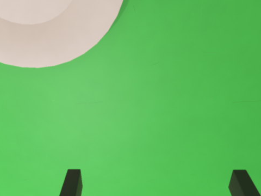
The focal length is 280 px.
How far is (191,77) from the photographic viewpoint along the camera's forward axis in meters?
0.346

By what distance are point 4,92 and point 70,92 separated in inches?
3.51

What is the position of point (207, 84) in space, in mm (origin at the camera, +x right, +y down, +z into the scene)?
(97, -17, 351)

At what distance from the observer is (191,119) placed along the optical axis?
0.381 metres

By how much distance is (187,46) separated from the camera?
0.324 meters

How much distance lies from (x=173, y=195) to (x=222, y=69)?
0.240m

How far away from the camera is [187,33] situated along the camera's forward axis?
31.5cm

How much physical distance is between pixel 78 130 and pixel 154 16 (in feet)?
0.627

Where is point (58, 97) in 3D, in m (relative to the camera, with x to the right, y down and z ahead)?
(-0.095, -0.001, 0.362)

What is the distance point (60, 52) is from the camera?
313 mm

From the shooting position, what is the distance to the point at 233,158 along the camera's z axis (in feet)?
1.375

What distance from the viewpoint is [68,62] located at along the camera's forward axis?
335mm

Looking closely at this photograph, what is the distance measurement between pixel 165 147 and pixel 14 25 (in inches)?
10.23

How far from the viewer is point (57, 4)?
0.293 m

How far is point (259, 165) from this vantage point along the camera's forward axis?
1.402 feet

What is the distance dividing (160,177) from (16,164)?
23.0 cm

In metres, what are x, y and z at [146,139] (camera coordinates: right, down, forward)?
(0.024, 0.060, 0.401)
